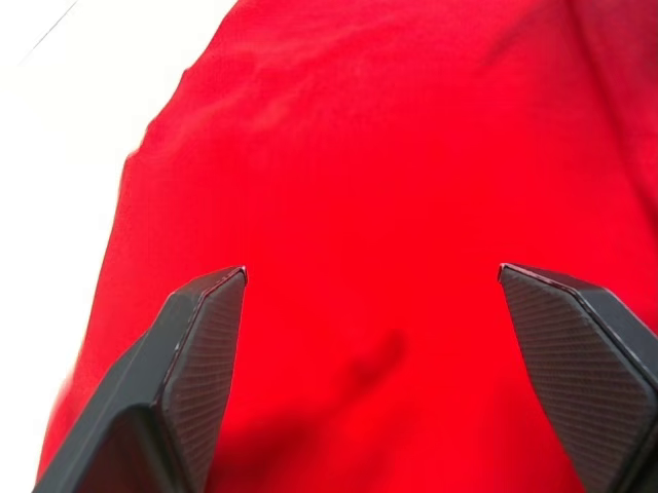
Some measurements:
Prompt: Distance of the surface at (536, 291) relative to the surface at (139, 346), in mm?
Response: 78 millimetres.

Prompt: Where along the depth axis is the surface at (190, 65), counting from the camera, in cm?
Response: 27.3 centimetres.

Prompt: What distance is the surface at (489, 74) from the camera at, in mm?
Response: 223 millimetres.

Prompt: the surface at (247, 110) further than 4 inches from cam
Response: Yes.

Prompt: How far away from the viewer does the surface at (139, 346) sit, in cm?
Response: 6.4 centimetres.

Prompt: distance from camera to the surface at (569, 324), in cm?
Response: 7.3 centimetres.

